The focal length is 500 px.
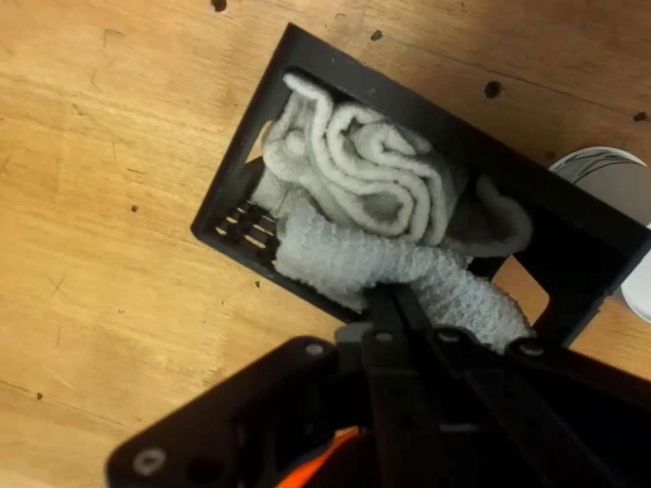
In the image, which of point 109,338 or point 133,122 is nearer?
point 133,122

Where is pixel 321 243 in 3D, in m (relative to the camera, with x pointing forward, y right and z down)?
(0.159, -0.001, 0.000)

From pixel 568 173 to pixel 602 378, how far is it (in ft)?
0.591

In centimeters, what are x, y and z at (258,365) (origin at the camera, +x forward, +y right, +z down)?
(11.3, -1.5, 2.8)

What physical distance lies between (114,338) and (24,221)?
0.099m

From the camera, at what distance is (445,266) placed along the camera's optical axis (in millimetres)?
165

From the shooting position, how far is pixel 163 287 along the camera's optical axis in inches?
12.80

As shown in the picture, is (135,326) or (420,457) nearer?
(420,457)

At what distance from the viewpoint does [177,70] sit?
286mm

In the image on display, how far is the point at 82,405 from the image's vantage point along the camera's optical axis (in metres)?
0.358

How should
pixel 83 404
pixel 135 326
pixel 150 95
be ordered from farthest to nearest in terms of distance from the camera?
pixel 83 404, pixel 135 326, pixel 150 95

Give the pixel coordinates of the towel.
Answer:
(378,231)

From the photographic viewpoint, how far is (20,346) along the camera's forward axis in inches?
13.74

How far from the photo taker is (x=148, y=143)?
0.983 ft

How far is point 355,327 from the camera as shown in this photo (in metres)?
0.144

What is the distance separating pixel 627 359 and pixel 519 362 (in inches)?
9.38

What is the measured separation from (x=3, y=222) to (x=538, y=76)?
1.120 feet

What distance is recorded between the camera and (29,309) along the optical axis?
340 millimetres
